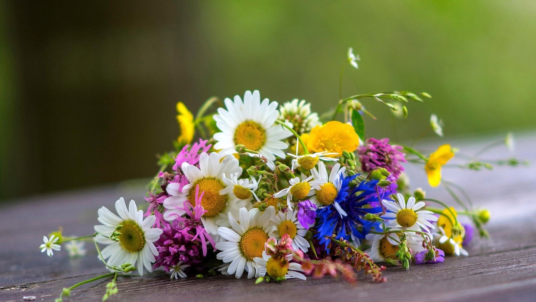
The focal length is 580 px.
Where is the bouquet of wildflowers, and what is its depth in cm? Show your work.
Location: (285, 196)
Edges: (44, 238), (517, 161)
Apparent size = √((517 − 44)² + (238 − 161)²) = 479 px
Actual size ≈ 26.2 cm
Depth = focal length × actual size ÷ apparent size = 580 × 26.2 ÷ 479 = 31.7 cm
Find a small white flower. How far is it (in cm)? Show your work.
Location: (128, 236)
Edges: (103, 206), (151, 270)
Apparent size = √((151 − 103)² + (270 − 206)²) = 80 px
Actual size ≈ 4.4 cm
Depth = focal length × actual size ÷ apparent size = 580 × 4.4 ÷ 80 = 31.9 cm
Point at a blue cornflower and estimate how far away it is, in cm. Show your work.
Location: (351, 211)
Edges: (321, 243), (377, 179)
Apparent size = √((377 − 321)² + (243 − 179)²) = 85 px
Actual size ≈ 4.6 cm
Depth = focal length × actual size ÷ apparent size = 580 × 4.6 ÷ 85 = 31.4 cm
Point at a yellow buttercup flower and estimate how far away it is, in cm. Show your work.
Location: (333, 138)
Edges: (307, 140), (358, 137)
Apparent size = √((358 − 307)² + (140 − 137)²) = 51 px
Actual size ≈ 2.9 cm
Depth = focal length × actual size ÷ apparent size = 580 × 2.9 ÷ 51 = 33.0 cm
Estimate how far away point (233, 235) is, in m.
0.305
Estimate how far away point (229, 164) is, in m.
0.307
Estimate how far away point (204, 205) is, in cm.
30.8
